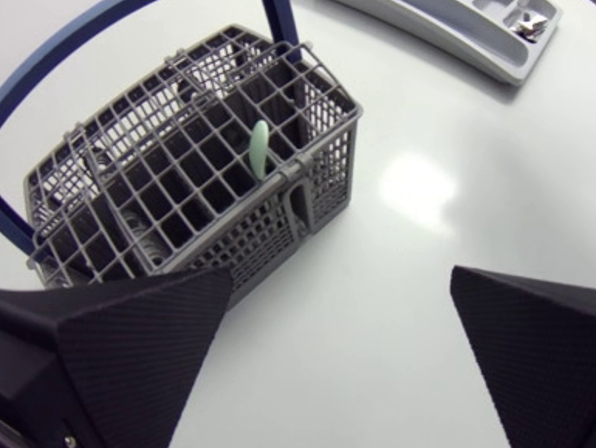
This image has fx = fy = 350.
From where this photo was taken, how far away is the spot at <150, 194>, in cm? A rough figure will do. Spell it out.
twenty centimetres
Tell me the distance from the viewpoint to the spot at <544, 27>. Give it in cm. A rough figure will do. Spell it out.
forty centimetres
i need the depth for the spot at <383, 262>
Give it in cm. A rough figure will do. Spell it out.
twenty-eight centimetres
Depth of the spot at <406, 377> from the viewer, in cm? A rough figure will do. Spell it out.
twenty-four centimetres
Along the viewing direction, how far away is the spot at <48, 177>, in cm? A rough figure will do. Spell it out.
twenty-one centimetres
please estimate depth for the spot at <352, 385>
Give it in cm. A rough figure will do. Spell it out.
twenty-five centimetres
